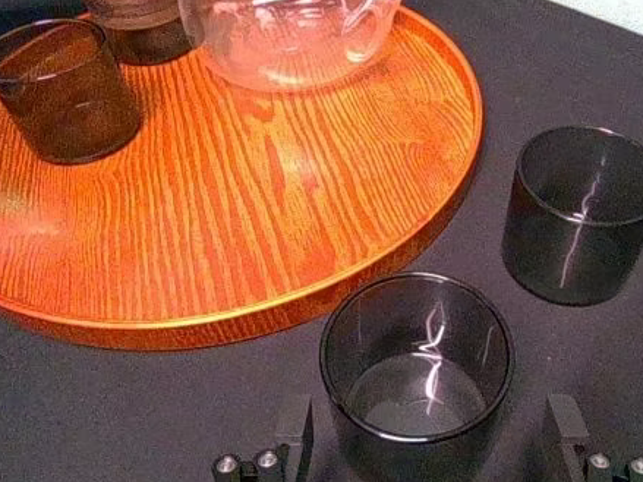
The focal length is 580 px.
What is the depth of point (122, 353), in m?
0.256
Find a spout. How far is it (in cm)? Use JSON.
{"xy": [368, 25], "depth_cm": 34.8}
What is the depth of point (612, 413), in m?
0.236
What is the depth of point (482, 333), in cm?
21.9
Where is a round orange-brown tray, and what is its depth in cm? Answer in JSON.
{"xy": [251, 207], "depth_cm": 31.2}
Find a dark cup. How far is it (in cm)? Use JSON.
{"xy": [589, 189], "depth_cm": 29.4}
